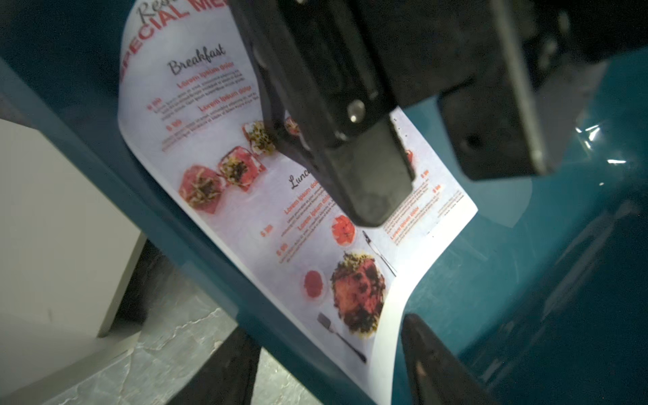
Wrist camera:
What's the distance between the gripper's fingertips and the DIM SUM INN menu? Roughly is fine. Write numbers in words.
three centimetres
